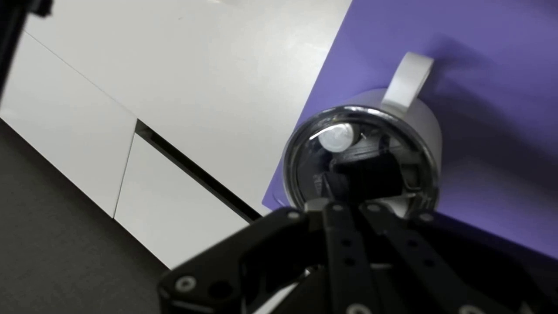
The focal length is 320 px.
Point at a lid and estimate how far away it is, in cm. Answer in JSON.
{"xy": [359, 159], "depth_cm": 17.4}
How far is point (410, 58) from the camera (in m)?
0.170
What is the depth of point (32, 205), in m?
0.458
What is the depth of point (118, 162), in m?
0.427
